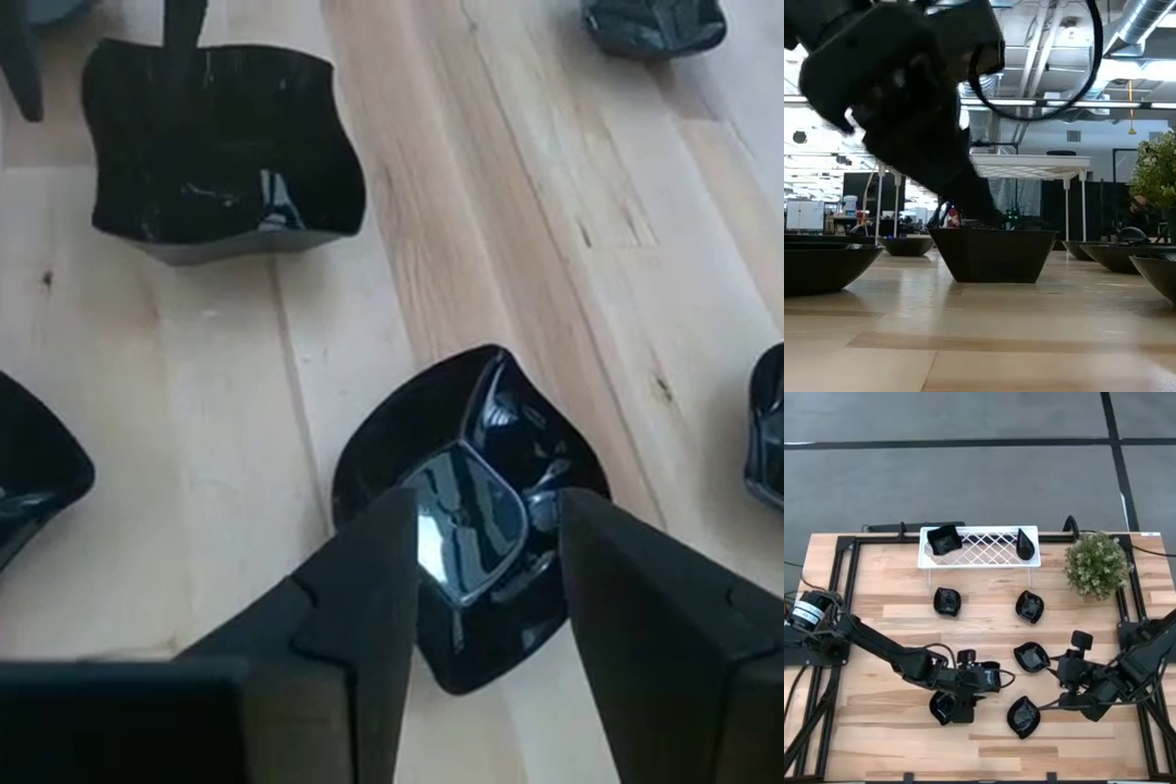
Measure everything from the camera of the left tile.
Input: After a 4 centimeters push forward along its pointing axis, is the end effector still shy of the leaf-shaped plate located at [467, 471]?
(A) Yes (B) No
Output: (A)
